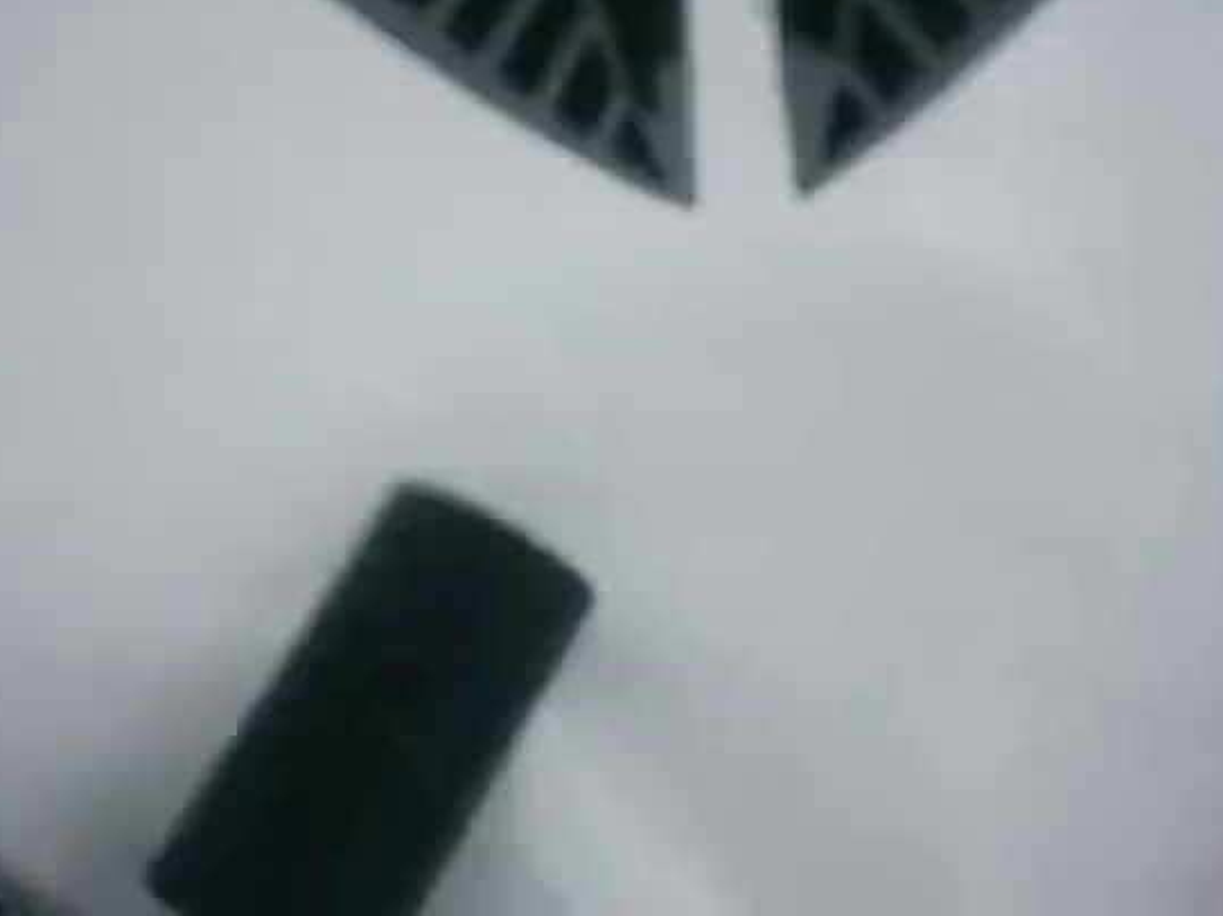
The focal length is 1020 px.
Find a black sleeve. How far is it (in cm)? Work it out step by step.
Position in the image: (384, 700)
Edges: (279, 676), (479, 807)
Apparent size = sqrt((479 - 279)**2 + (807 - 676)**2) = 239 px
True size ~ 4.0 cm
Depth = focal length * true size / apparent size = 1020 * 4.0 / 239 = 17.1 cm
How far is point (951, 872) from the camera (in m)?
0.20
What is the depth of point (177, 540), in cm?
20.8
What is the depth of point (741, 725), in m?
0.20
